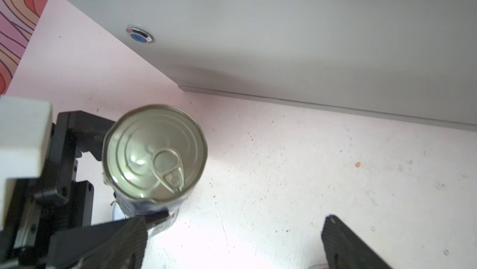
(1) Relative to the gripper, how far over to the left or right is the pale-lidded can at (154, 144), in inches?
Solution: 2.3 in left
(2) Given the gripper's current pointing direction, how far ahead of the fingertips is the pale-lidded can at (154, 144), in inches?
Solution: 2.6 in
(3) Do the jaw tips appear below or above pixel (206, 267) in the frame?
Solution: above
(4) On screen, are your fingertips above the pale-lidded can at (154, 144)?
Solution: no
